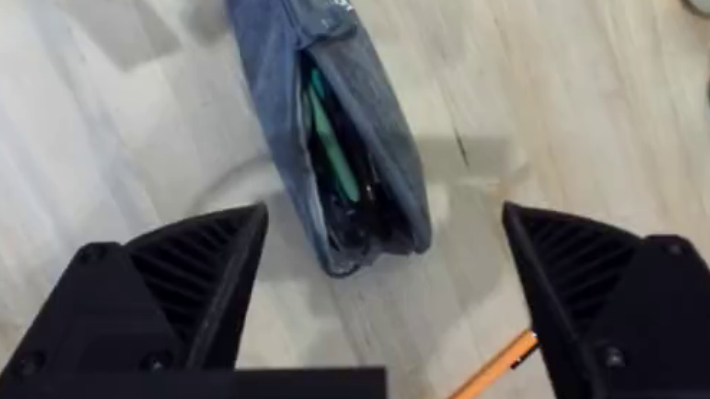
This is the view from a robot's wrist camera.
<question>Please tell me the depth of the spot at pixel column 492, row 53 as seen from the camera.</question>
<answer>38.7 cm.</answer>
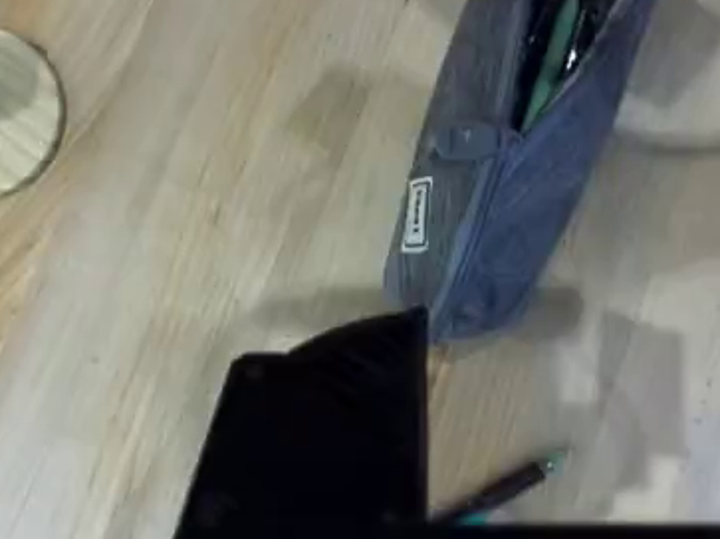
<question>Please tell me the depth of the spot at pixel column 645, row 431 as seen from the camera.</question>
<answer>37.3 cm.</answer>
